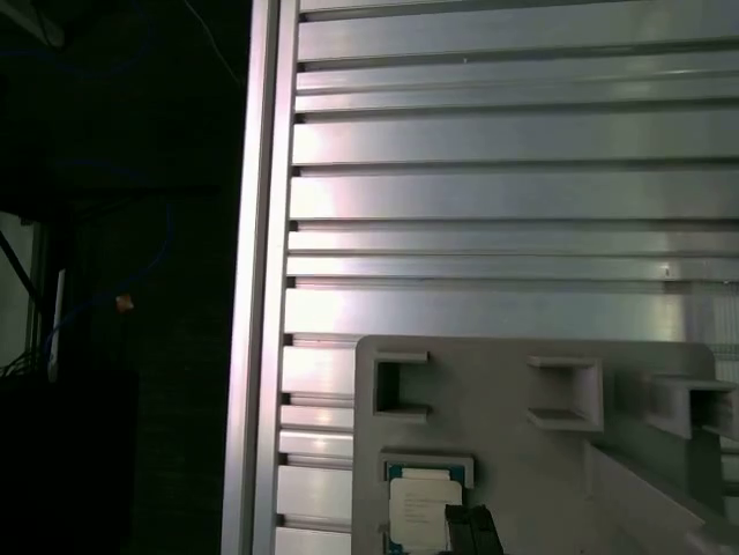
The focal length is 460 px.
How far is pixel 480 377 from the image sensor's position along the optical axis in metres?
0.295

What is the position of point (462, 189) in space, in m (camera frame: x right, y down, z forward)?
(0.060, -0.062, 0.303)

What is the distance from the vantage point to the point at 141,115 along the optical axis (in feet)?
4.420

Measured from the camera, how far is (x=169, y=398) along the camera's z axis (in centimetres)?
128.1

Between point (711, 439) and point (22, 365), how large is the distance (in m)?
1.515

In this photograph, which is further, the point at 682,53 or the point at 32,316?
the point at 32,316

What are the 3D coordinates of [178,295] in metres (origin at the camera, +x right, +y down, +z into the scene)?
(-0.553, 0.036, 1.299)

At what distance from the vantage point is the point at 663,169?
0.297 m

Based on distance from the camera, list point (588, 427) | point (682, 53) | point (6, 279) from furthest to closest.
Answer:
1. point (6, 279)
2. point (682, 53)
3. point (588, 427)

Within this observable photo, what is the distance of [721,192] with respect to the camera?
293 mm

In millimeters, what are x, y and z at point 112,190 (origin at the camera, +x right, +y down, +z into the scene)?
(-760, -271, 1327)

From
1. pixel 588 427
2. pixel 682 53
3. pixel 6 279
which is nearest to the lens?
pixel 588 427

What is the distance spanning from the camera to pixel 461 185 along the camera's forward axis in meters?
0.303

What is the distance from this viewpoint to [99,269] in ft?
4.309

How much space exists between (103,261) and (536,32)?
135.1cm

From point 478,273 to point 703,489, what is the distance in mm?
198

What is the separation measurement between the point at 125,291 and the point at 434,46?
126.8 centimetres

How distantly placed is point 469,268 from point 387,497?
6.14 inches

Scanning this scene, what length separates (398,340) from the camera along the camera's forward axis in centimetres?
29.6

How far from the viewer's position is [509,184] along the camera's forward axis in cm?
30.2

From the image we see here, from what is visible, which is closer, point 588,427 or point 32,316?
point 588,427

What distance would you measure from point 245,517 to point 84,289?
1.259 m

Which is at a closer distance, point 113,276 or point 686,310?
point 686,310
